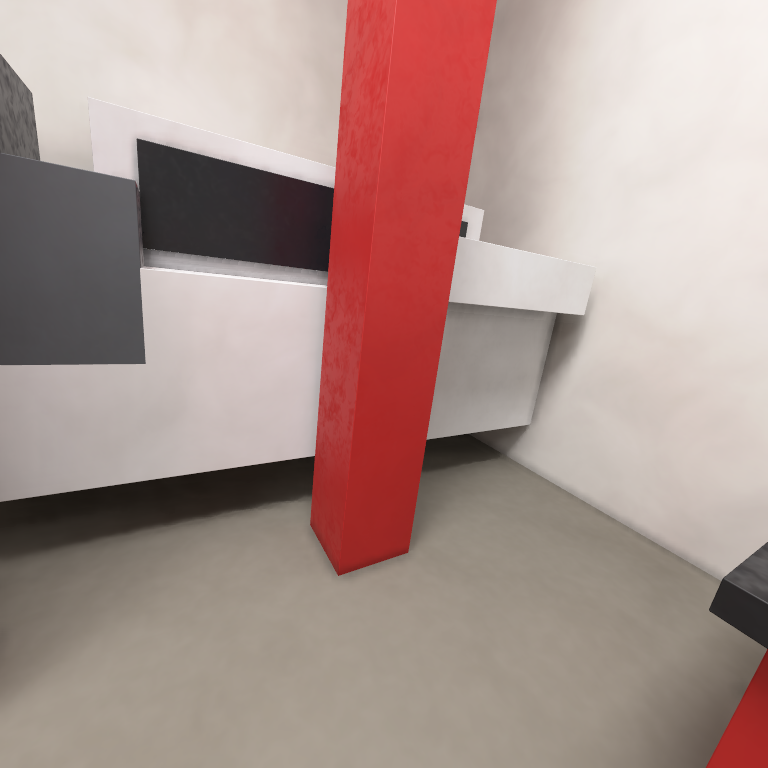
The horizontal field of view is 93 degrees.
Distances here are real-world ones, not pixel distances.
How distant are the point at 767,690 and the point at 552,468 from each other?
145.7 cm

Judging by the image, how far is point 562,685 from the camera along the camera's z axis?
86.8cm

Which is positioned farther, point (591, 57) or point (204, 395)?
point (591, 57)

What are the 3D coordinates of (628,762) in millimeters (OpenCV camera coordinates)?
(494, 765, 735)

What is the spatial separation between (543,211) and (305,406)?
60.55 inches

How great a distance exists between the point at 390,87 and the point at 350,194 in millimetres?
239

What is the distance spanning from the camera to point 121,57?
141.7 cm

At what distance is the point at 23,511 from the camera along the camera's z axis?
1.214 metres

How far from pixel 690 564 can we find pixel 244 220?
6.531ft

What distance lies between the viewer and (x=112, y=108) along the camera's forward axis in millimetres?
948

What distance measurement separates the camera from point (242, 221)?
3.784ft

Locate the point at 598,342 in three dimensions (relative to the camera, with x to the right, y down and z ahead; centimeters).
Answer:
(95.4, -18.5, 161.7)

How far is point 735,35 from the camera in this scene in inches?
47.21

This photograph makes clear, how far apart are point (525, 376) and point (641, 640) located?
109.2 centimetres

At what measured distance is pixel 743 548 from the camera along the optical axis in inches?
48.46

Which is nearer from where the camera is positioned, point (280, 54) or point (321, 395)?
point (321, 395)

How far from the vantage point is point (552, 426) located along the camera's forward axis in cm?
182.8

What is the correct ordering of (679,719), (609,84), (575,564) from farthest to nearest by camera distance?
(609,84), (575,564), (679,719)

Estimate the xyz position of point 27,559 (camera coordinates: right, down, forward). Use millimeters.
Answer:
(-1014, 499, 1034)

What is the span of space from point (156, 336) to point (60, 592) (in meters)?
0.711

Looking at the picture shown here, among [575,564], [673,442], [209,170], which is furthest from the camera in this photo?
[673,442]

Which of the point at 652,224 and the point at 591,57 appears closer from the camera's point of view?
the point at 652,224

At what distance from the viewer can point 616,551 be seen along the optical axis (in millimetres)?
1374
